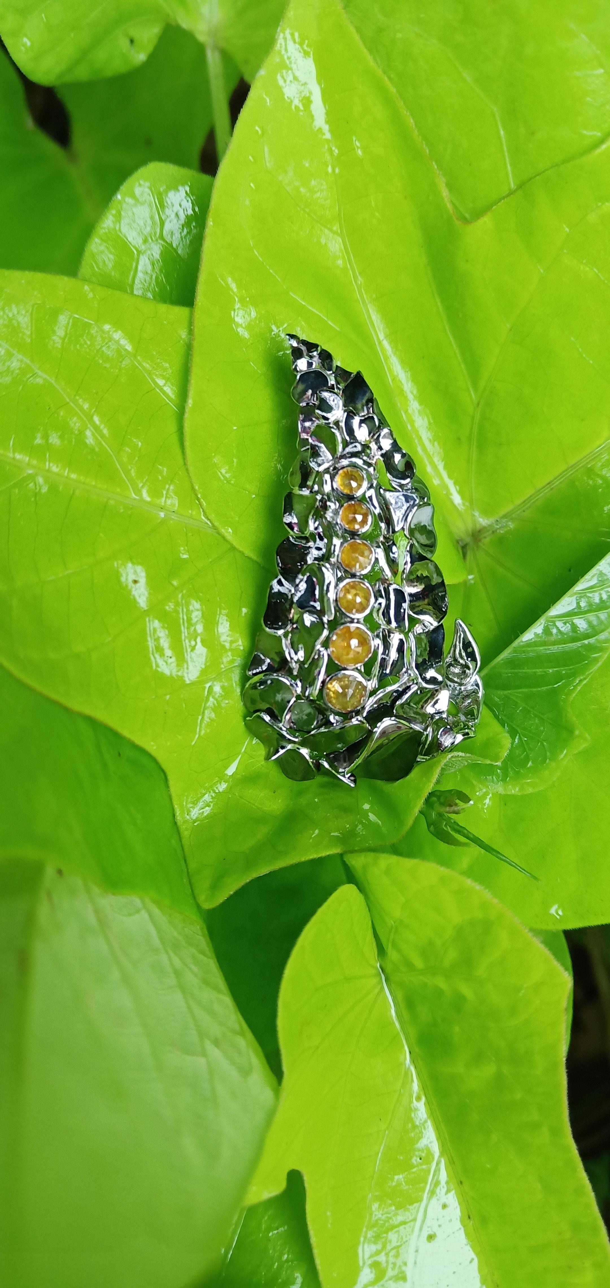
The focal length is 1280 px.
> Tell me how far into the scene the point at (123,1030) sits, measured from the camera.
Approx. 177 mm.
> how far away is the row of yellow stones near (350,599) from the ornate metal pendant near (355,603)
Approx. 1 mm.
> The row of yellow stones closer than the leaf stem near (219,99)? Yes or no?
Yes.
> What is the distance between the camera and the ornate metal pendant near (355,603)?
Approx. 178 mm.
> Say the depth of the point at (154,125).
Approx. 252 mm.
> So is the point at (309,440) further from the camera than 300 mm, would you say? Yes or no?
No.
